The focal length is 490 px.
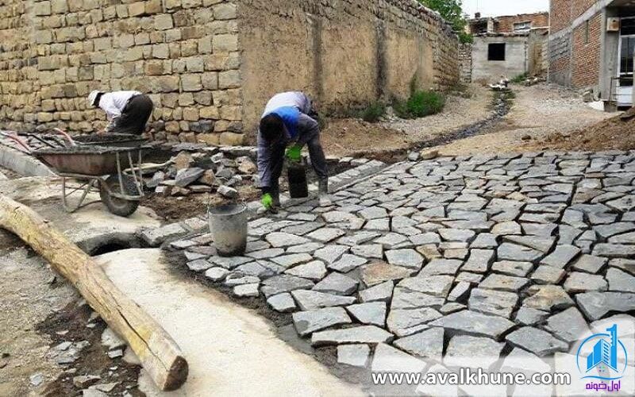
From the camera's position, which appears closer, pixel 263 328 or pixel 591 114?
pixel 263 328

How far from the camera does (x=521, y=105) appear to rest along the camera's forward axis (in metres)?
15.7

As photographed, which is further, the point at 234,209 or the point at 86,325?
the point at 234,209

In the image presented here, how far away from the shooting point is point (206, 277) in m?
3.68

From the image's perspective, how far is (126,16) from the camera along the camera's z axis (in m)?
8.03

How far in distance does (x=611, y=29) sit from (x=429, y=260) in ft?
52.2

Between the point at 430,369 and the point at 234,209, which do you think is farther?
the point at 234,209

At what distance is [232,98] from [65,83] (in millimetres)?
3917

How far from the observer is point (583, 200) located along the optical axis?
4633 mm

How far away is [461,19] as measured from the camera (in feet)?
92.2

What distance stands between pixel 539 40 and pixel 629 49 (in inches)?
557

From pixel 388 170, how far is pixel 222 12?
131 inches

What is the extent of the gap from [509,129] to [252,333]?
28.8ft

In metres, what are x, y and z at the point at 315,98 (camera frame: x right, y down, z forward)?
(-0.04, -1.88, 9.25)

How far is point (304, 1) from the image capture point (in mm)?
8719

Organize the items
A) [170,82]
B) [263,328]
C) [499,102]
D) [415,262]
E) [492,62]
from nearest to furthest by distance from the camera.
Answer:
[263,328], [415,262], [170,82], [499,102], [492,62]

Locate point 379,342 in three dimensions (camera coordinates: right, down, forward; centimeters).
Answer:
(33, 77, 262)

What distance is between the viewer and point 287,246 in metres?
4.18

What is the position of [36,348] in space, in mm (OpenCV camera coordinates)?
(-1716, 920, 3004)

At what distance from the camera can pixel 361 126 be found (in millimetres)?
10039

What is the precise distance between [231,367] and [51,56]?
876 centimetres

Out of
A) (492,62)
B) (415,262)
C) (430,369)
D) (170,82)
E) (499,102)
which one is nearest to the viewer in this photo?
(430,369)

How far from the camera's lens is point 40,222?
4.29 meters
